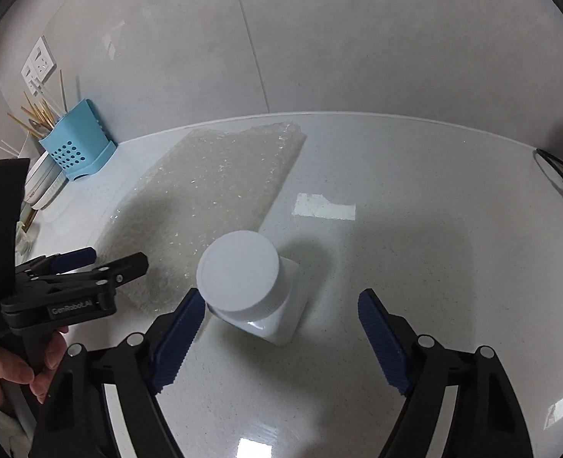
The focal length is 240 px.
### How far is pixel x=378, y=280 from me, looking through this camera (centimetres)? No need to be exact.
15 centimetres

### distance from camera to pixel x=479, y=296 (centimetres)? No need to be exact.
12 centimetres

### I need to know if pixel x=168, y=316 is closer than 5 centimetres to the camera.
no

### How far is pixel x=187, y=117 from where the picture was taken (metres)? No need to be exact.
0.31 metres

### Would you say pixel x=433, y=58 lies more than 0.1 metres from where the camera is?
yes

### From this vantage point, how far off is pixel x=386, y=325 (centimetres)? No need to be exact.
8 centimetres

